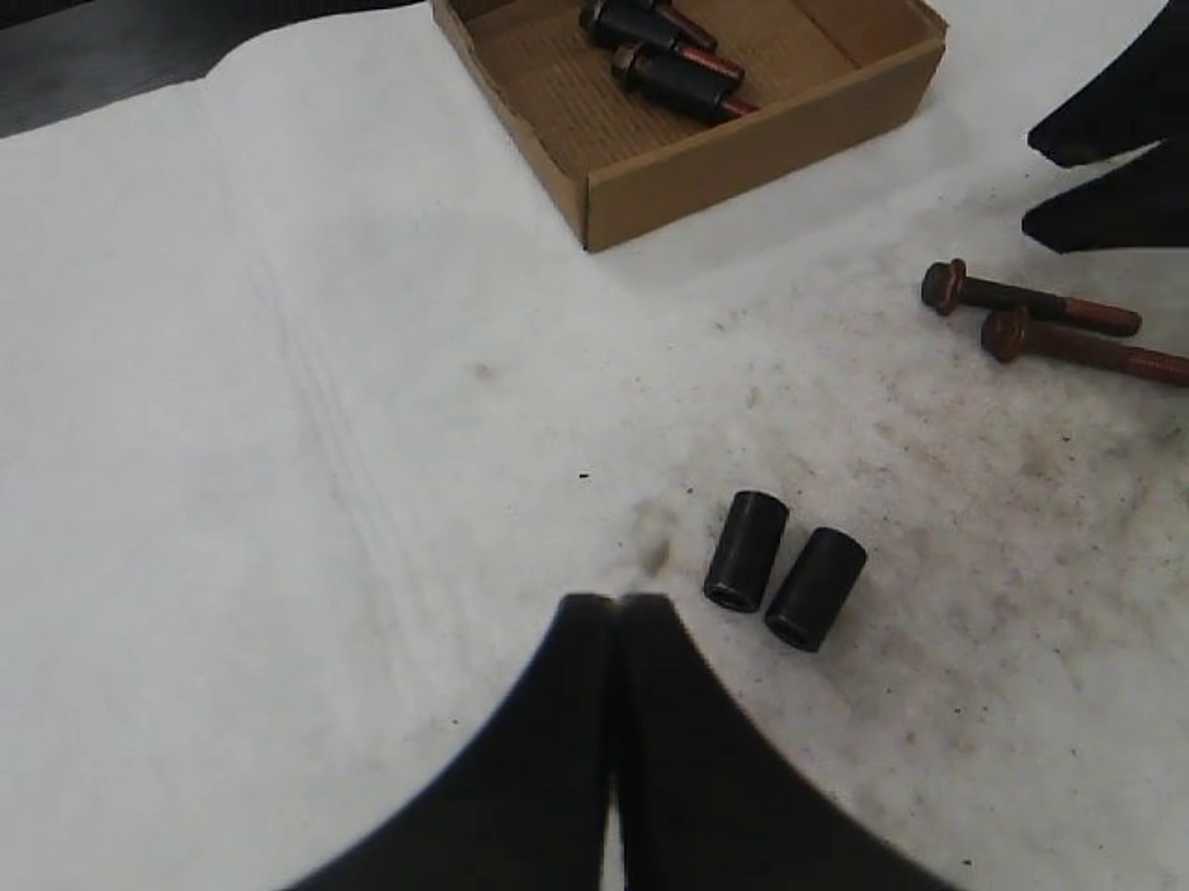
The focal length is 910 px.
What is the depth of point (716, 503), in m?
0.30
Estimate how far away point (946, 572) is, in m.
0.29
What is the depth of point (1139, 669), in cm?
27.2
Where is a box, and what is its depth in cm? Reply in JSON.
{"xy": [771, 153], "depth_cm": 34.9}
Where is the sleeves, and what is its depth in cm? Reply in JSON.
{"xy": [751, 550], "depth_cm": 27.4}
